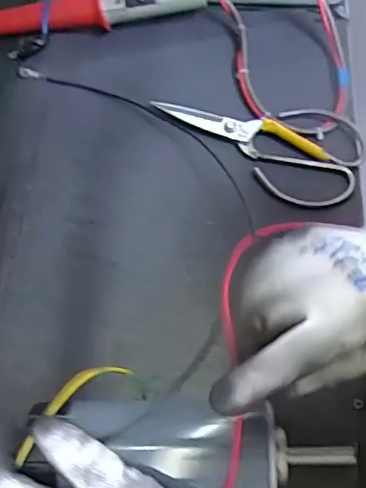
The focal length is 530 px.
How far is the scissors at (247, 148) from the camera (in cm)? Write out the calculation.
Opposite edges: (151, 101), (349, 197)
Actual size across the view ≈ 20.5 cm
Apparent size = sqrt((349 - 151)^2 + (197 - 101)^2) = 220 px
Depth = focal length * actual size / apparent size = 530 * 20.5 / 220 = 49.4 cm
